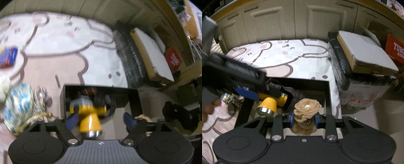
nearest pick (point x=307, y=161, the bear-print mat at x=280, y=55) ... point x=307, y=161
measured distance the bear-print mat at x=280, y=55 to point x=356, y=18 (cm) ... 47
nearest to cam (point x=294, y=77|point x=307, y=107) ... point x=307, y=107
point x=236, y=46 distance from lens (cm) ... 54
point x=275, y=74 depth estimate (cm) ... 33
